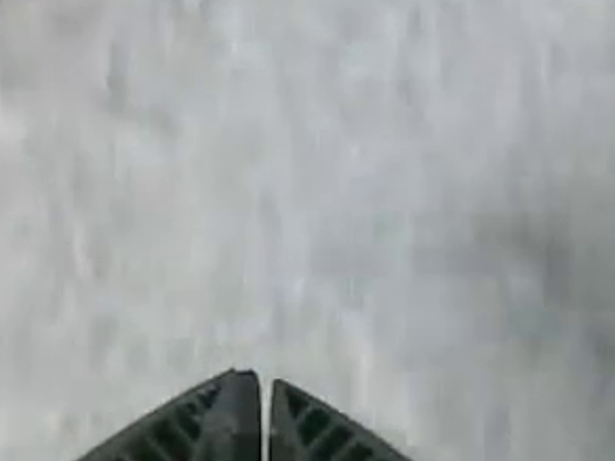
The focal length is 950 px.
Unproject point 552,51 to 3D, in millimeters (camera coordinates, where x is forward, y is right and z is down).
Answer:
(261, 67, -49)

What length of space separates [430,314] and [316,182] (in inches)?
1.88

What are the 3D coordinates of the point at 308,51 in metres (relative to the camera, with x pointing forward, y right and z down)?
(0.249, 0.000, -0.047)

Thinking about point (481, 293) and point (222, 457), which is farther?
point (481, 293)

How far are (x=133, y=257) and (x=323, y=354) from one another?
0.183 ft

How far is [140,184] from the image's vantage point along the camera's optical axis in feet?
0.794

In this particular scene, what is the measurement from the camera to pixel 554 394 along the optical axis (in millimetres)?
263

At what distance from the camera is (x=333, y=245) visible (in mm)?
251

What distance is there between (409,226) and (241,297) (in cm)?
4.9

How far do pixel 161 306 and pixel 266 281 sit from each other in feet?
0.091

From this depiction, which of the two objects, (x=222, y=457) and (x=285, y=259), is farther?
(x=285, y=259)

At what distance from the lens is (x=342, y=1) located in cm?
25.0

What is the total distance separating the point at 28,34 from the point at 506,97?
0.126 metres

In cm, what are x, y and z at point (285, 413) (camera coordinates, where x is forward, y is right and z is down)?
(12.6, -0.3, 2.4)

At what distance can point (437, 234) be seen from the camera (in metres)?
0.256

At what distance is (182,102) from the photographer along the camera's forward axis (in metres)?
0.243

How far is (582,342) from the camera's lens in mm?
264

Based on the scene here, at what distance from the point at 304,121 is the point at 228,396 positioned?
0.130m

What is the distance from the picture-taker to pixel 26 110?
0.237m

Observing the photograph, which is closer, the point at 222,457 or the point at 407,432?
the point at 222,457

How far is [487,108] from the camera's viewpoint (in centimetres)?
25.8
